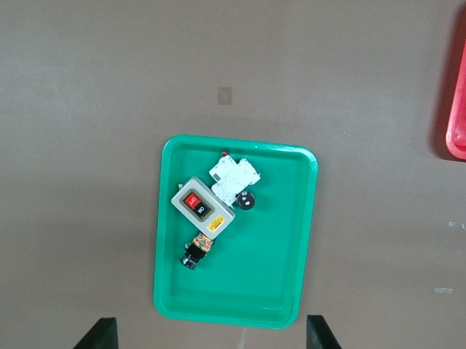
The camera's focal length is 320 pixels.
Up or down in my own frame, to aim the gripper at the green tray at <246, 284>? Down.
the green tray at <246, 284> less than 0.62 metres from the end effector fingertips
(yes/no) Yes.
